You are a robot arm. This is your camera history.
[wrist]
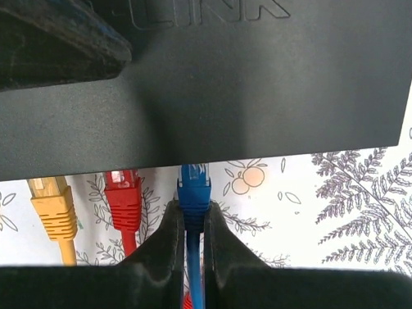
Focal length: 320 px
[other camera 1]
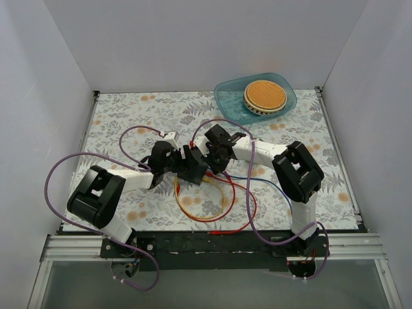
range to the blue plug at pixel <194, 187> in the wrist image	0.123 metres
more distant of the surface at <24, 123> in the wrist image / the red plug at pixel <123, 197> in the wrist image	the red plug at pixel <123, 197> in the wrist image
